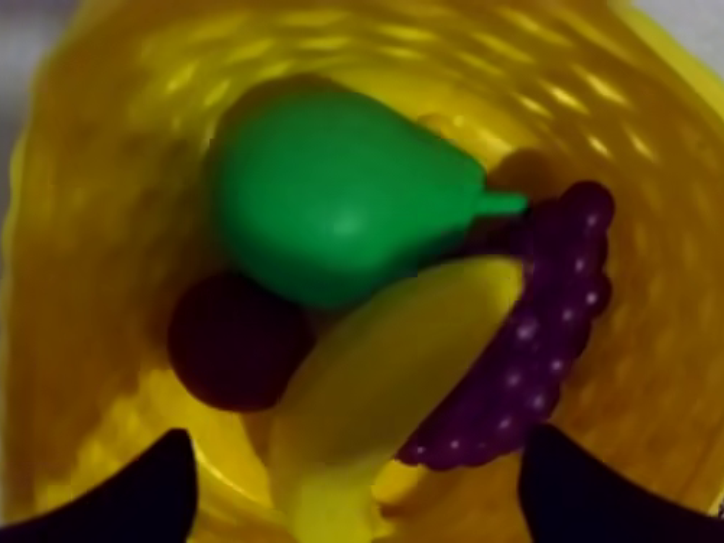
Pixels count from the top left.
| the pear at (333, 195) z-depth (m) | 0.15 |
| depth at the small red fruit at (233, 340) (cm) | 18 |
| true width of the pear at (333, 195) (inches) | 3 |
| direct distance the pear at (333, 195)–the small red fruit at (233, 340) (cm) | 6 |
